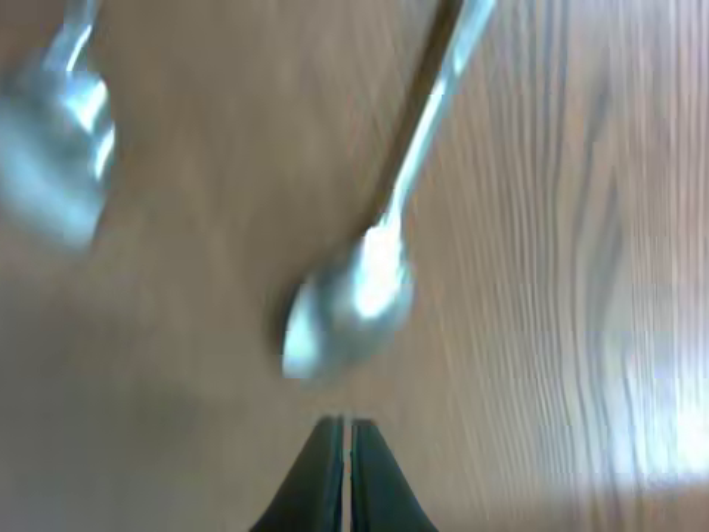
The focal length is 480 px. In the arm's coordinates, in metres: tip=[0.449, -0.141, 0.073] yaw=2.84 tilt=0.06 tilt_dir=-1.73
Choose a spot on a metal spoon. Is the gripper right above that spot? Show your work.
Metal spoon: pixel (347, 302)
Where the gripper would land: (345, 281)
Offset right in the image: about 0.000 m
Offset up in the image: about -0.008 m
Image right, in the arm's axes = (cos(yaw), sin(yaw)) = (cos(2.84), sin(2.84)) = (-0.955, 0.297)
Image up, in the arm's axes = (-sin(yaw), cos(yaw)) = (-0.297, -0.955)
Move = offset right * image right + offset up * image up = 0.000 * (-0.955, 0.297) + (-0.008) * (-0.297, -0.955) = (0.002, 0.008) m
Target = tip + move = (0.449, -0.141) + (0.002, 0.008) = (0.451, -0.133) m
Length of the move = sqrt(0.002^2 + 0.008^2) = 0.008 m
Lined up (within 0.02 m)? 0.008 < 0.02, so yes
